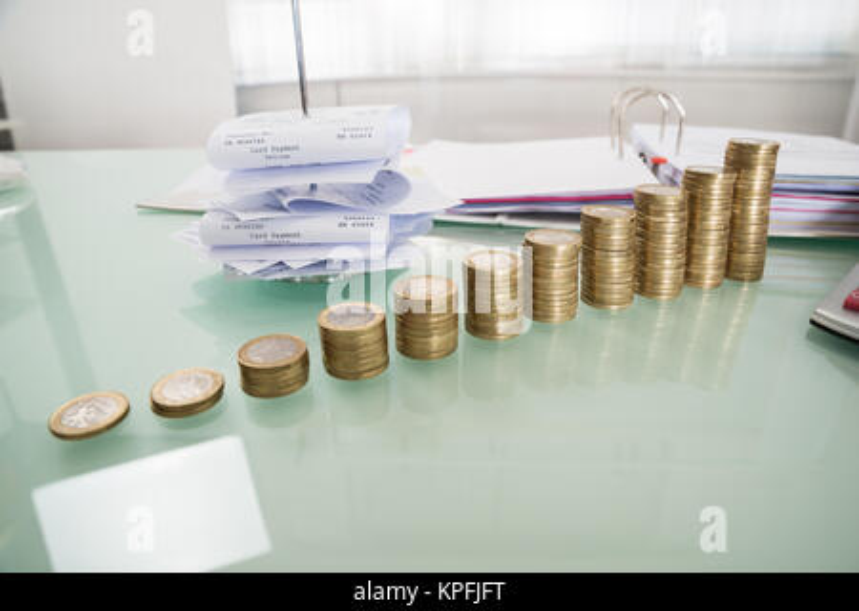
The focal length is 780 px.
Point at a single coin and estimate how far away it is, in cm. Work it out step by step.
Location: (88, 415)
Opposite edges: (50, 428), (126, 401)
Size in pixels = √((126 - 50)² + (428 - 401)²) = 81 px
Actual size ≈ 2.4 cm
Distance = focal length × actual size / size in pixels = 780 × 2.4 / 81 = 23.1 cm
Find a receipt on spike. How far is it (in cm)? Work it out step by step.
Location: (308, 138)
Opposite edges: (207, 147), (409, 128)
Size in pixels = √((409 - 207)² + (147 - 128)²) = 203 px
Actual size ≈ 7.6 cm
Distance = focal length × actual size / size in pixels = 780 × 7.6 / 203 = 29.2 cm
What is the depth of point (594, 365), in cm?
25.9
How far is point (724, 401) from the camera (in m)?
0.24
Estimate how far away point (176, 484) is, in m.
0.21
